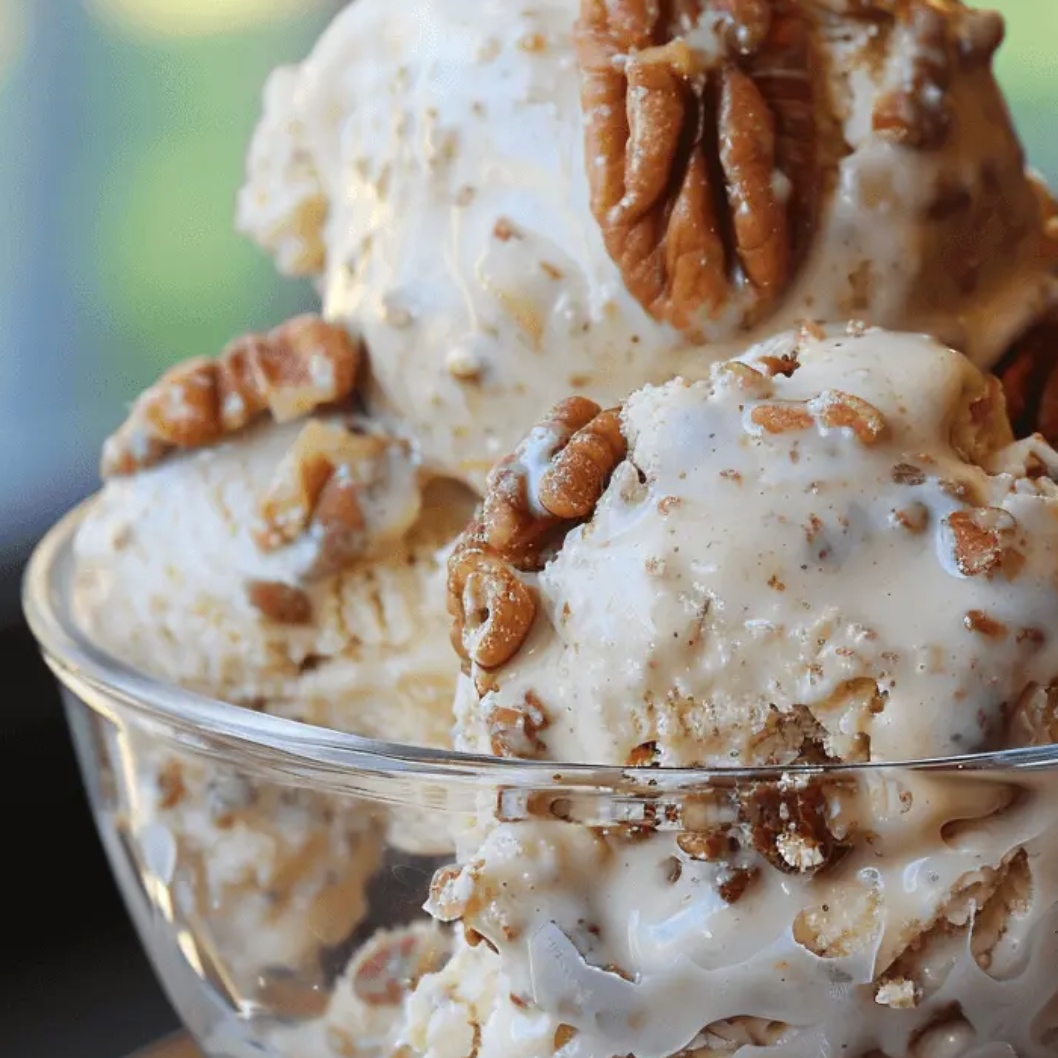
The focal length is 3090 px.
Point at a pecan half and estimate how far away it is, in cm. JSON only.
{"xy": [697, 123], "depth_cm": 24.5}
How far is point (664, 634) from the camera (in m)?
0.211
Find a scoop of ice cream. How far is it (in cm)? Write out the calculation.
Pixel: (647, 167)
Opposite edges: (239, 216), (1013, 129)
Size in pixels = sqrt((1013 - 239)^2 + (216 - 129)^2) = 779 px
Actual size ≈ 6.4 cm
Depth = focal length * actual size / size in pixels = 3090 * 6.4 / 779 = 25.4 cm
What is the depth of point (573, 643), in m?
0.214
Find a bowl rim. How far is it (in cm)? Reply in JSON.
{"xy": [401, 757], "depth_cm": 20.2}
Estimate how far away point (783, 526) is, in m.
0.212
